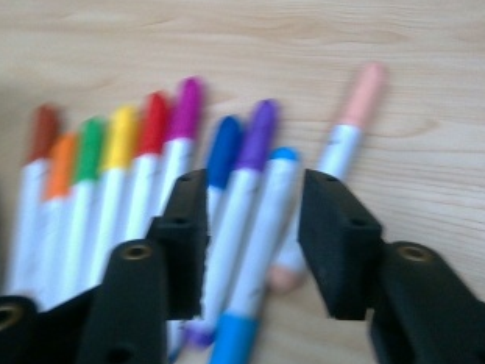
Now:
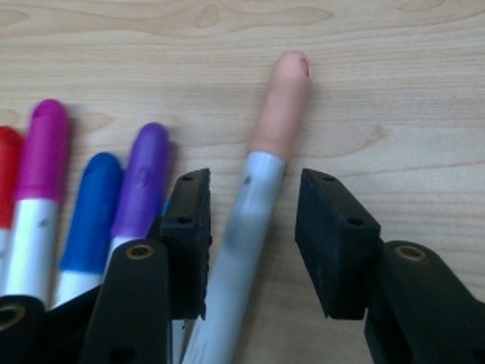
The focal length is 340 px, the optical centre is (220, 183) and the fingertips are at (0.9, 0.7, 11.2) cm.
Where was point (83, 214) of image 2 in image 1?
[216, 155]
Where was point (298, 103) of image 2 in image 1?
[373, 99]
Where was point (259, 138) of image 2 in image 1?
[342, 119]
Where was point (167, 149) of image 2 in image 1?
[274, 120]
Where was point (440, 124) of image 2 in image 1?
[480, 122]
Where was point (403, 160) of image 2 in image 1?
[448, 144]
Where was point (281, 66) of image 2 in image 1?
[363, 72]
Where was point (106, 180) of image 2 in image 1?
[231, 135]
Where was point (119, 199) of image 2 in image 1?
[238, 149]
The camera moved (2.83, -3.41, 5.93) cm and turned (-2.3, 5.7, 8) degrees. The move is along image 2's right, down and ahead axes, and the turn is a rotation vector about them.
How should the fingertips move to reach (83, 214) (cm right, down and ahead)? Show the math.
Same point in image 1: (216, 155)
Lens distortion: small
Without the rotation = (216, 155) rotated by (2.3, -5.7, -8) degrees = (177, 144)
Disparity in x = 177 − 83 = 94 px
Pixels from centre = 177 − 220 = -43 px
Depth = (focal length × move right − pixels from centre × move ahead) ÷ disparity = (340 × 2.83 − (-43) × 5.93) ÷ 94 = (962.2 − (-254.99)) ÷ 94 = 1217.19 ÷ 94 = 12.9 cm
Right of the camera = (x − centre x) × depth ÷ focal length = (83 − 220) × 12.9 ÷ 340 = -5.2 cm
Down from the camera = (y − centre y) × depth ÷ focal length = (214 − 183) × 12.9 ÷ 340 = 1.2 cm
Offset = (right, down, depth) − fingertips = (-5.2, 1.2, 12.9) − (0.9, 0.7, 11.2) = (-6.1, 0.5, 1.7) cm
Between the fingers? no
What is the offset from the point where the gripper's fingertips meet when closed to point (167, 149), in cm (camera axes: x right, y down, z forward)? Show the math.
Same point in image 1: (274, 120)
Lens distortion: small
Without the rotation = (274, 120) rotated by (2.3, -5.7, -8) degrees = (230, 102)
Disparity in x = 230 − 167 = 63 px
Pixels from centre = 230 − 220 = 10 px
Depth = (focal length × move right − pixels from centre × move ahead) ÷ disparity = (340 × 2.83 − 10 × 5.93) ÷ 63 = (962.2 − 59.3) ÷ 63 = 902.9 ÷ 63 = 14.3 cm
Right of the camera = (x − centre x) × depth ÷ focal length = (167 − 220) × 14.3 ÷ 340 = -2.2 cm
Down from the camera = (y − centre y) × depth ÷ focal length = (149 − 183) × 14.3 ÷ 340 = -1.4 cm
Offset = (right, down, depth) − fingertips = (-2.2, -1.4, 14.3) − (0.9, 0.7, 11.2) = (-3.1, -2.1, 3.1) cm
Between the fingers? no
